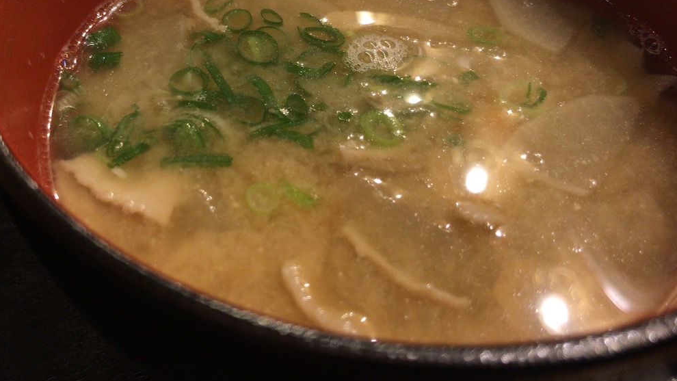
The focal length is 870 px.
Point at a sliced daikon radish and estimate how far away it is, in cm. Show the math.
Pixel: (575, 141)
Edge pixels: (524, 162), (639, 111)
Size in the image = sqrt((639 - 524)**2 + (162 - 111)**2) = 126 px
Actual size ~ 1.8 cm
Distance from the camera = focal length * actual size / size in the image = 870 * 1.8 / 126 = 12.4 cm
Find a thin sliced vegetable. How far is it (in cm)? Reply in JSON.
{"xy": [529, 9], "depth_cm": 15.0}
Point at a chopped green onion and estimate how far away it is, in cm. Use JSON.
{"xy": [198, 159], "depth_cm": 12.3}
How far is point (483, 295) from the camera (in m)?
0.111
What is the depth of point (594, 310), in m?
0.112
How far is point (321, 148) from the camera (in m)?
0.126
